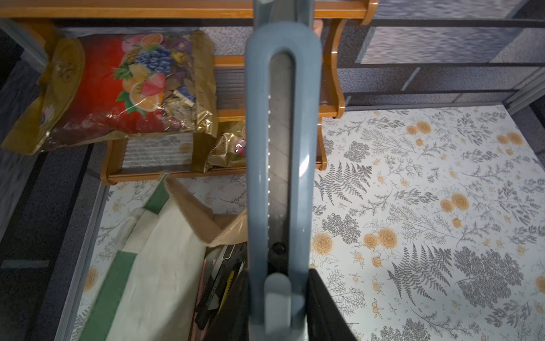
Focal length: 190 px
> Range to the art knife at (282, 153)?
3.0 inches
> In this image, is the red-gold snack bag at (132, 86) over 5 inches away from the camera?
yes
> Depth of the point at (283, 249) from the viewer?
3.3 inches
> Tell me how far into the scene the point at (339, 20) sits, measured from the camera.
12.4 inches
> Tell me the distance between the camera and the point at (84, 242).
16.4 inches
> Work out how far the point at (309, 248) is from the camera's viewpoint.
3.3 inches
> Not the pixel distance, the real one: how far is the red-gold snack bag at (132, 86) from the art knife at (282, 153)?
12.1 inches
